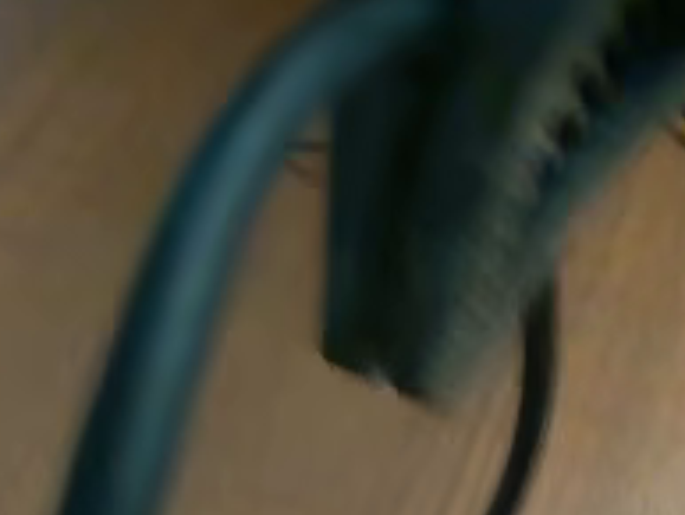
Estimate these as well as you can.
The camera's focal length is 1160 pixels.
depth reading for the spot at 292,278 - 60.6 centimeters
depth reading for the spot at 143,488 - 6.9 centimeters
depth reading for the spot at 303,435 - 53.4 centimeters
depth reading for the spot at 154,58 - 73.7 centimeters
depth reading for the spot at 108,40 - 75.1 centimeters
